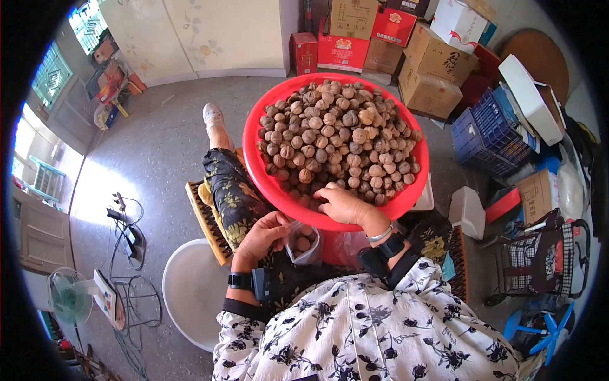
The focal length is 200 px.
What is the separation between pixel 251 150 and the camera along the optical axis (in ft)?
1.55

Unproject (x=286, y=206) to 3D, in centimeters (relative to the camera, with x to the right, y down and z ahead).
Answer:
(-5.1, 2.8, 42.8)

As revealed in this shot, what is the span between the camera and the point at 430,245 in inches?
19.58

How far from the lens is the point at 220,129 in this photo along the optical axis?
68.5 cm

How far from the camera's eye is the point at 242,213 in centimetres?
45.8

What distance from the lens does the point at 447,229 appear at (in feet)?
1.72

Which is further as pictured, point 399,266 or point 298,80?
point 298,80

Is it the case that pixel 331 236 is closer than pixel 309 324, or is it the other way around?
pixel 309 324

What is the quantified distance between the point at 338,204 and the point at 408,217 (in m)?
0.48

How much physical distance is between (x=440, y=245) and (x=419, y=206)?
0.17m

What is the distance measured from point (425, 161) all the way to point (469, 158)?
33.27 inches

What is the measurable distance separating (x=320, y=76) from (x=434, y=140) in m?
0.99

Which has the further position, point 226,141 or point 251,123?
point 226,141

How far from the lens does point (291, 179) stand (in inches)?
19.73

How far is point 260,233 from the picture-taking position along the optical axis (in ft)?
1.31

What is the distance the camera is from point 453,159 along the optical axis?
3.447ft

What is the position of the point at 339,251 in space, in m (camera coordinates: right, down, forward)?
(0.088, 0.168, 0.548)

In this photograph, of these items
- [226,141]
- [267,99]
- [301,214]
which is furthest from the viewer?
[226,141]

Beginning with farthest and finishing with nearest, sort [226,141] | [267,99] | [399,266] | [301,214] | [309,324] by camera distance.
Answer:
[226,141] → [267,99] → [301,214] → [399,266] → [309,324]

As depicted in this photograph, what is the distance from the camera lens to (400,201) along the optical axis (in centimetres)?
46.7

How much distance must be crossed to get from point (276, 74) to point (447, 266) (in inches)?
59.00

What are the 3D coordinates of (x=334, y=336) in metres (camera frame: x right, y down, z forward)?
(0.034, 0.188, 0.206)

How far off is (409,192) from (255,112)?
0.48 metres
